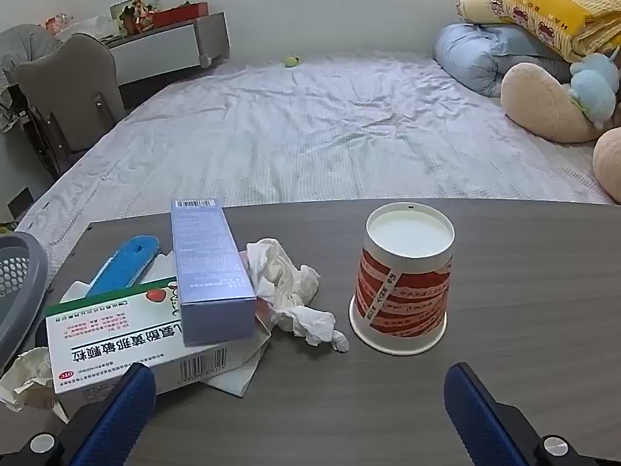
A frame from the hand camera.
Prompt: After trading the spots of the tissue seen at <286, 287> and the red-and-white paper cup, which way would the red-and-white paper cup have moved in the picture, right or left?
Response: Left.

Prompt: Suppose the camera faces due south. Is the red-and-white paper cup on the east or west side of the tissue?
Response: West.

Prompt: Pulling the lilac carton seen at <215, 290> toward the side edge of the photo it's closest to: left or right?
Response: Left.

